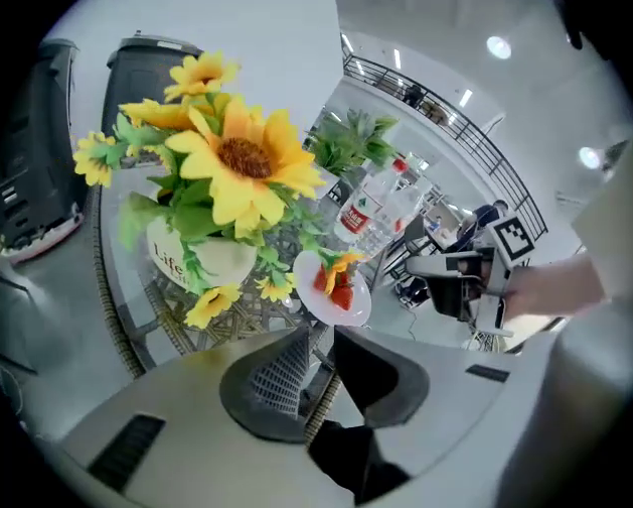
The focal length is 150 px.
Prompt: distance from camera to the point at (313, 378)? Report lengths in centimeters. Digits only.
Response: 14.9

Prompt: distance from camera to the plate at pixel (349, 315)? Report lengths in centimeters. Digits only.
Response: 21.9

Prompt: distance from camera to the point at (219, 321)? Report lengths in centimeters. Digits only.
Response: 14.5

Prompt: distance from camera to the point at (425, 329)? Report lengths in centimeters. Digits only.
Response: 144.7

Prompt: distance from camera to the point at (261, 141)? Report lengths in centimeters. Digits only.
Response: 8.4

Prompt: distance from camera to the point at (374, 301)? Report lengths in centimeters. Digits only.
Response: 137.0

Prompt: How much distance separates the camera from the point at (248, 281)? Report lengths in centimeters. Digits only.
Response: 19.2

